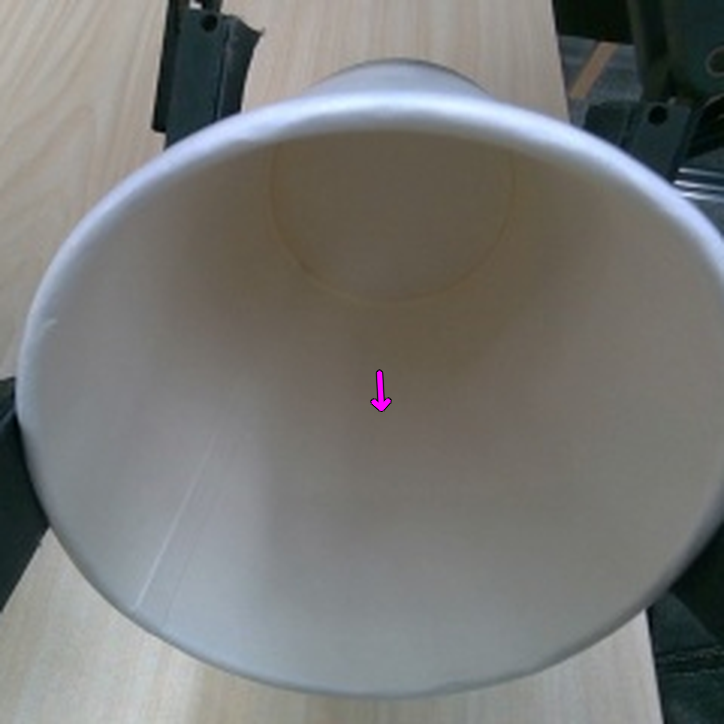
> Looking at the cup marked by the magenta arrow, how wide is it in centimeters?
around 7.7 cm
